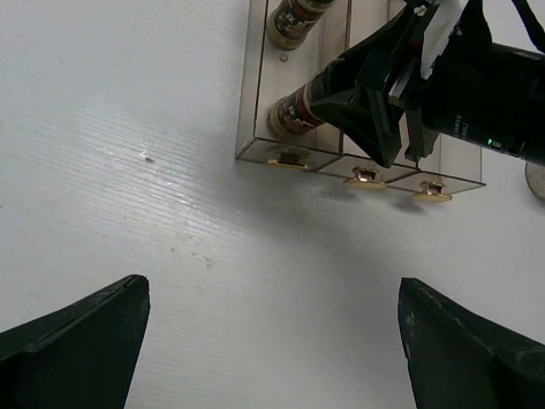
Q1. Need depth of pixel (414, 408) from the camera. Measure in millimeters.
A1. 443 mm from the camera.

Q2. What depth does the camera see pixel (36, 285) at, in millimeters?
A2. I'd estimate 352 mm.

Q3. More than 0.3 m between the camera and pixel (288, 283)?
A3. yep

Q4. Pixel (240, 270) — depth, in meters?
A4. That's 0.408 m.

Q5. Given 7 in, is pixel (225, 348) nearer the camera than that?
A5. nope

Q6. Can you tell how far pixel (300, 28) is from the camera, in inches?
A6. Close to 16.6 in.

